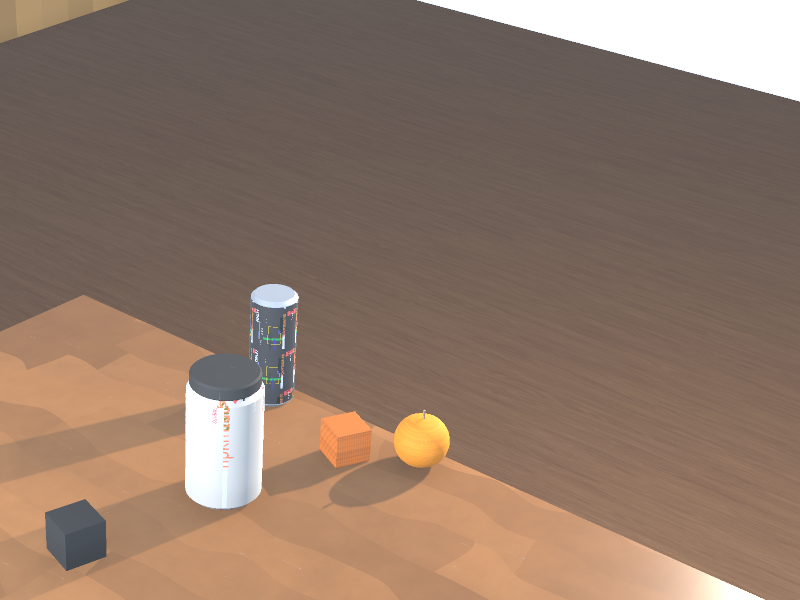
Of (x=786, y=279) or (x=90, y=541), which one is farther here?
(x=786, y=279)

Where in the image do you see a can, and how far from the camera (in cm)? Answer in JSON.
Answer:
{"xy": [274, 340], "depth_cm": 162.8}

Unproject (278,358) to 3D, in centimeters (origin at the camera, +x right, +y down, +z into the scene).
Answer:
(-13.6, 6.6, 164.0)

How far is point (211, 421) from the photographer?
143.2 cm

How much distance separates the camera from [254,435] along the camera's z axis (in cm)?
145.8

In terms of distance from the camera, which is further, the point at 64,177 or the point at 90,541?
the point at 64,177

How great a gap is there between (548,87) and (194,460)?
4.402m

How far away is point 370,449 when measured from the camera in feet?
5.178

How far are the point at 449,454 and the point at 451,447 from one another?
0.099ft

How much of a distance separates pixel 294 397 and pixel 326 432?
0.130 metres

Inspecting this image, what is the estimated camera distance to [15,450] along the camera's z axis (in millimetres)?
1555

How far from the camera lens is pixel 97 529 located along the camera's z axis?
1.384 meters

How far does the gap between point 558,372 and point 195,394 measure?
231.9 centimetres

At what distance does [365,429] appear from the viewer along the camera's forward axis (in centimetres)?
156.5

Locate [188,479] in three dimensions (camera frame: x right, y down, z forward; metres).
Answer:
(-0.215, 0.182, 1.485)

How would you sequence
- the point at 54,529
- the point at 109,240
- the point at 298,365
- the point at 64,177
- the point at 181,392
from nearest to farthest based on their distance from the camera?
1. the point at 54,529
2. the point at 181,392
3. the point at 298,365
4. the point at 109,240
5. the point at 64,177

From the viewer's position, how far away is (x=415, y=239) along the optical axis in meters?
4.328

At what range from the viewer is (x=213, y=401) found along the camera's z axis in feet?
4.680
